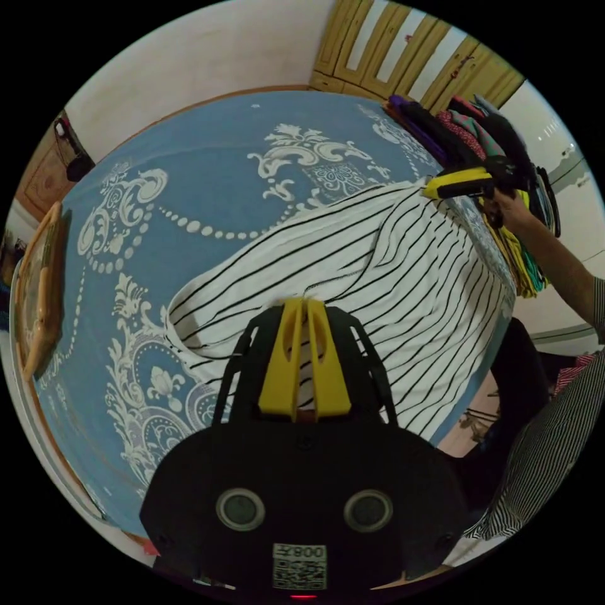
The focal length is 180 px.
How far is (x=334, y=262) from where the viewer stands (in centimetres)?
26.0

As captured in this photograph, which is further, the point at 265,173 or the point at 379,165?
the point at 379,165

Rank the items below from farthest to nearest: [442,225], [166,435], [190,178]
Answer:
1. [442,225]
2. [190,178]
3. [166,435]

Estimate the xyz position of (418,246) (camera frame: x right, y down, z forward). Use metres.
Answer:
(0.230, -0.125, 0.302)

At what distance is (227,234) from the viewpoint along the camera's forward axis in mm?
265

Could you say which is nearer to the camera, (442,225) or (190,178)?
(190,178)

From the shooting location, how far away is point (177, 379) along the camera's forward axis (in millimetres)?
217

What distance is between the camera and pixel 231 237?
0.266 m

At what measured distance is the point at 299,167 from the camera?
0.313m

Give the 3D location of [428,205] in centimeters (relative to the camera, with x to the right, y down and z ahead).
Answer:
(31.2, -25.7, 33.6)

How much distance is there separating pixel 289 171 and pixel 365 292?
0.965 feet

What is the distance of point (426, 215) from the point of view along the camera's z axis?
327 millimetres

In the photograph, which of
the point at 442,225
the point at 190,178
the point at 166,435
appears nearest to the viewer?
the point at 166,435

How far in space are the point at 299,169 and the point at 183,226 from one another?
0.260m

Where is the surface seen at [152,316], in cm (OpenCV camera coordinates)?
(-24.2, 1.2, 22.3)

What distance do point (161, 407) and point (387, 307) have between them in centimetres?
39.4

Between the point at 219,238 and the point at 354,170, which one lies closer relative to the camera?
the point at 219,238

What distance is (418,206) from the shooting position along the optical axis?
327 mm

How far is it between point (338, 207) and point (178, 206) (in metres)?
0.305

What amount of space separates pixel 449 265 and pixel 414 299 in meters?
0.147

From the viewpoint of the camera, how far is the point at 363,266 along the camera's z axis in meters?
0.268

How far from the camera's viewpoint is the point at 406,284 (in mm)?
274

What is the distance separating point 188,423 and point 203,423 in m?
0.026
